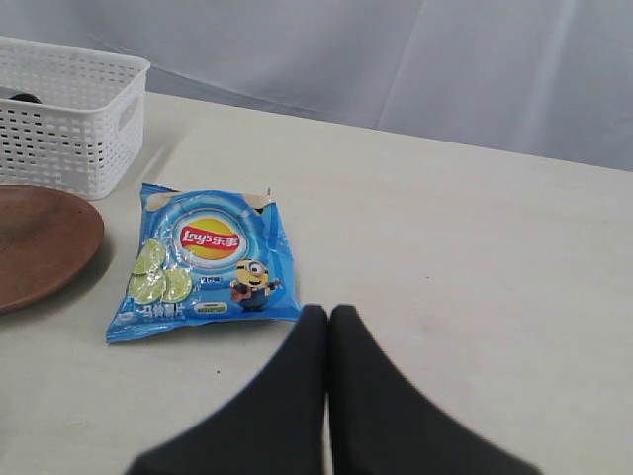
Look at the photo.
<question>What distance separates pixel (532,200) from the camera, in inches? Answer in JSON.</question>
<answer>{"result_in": 23}</answer>
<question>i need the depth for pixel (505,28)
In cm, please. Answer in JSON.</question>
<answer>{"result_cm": 68}</answer>
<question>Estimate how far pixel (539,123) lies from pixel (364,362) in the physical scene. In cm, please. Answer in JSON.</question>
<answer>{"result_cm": 77}</answer>
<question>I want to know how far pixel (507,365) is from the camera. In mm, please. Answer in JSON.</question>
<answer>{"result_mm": 365}</answer>
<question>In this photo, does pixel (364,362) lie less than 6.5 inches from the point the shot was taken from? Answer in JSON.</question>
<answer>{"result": true}</answer>
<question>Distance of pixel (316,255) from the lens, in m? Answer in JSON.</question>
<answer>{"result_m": 0.44}</answer>
